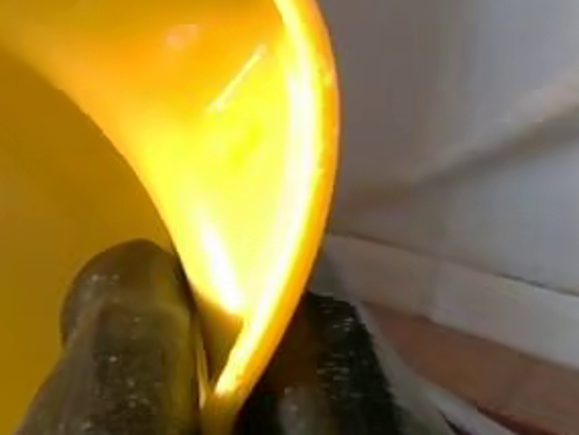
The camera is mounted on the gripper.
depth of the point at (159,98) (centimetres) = 8.6
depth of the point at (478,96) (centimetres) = 42.0
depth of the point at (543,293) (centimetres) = 42.8
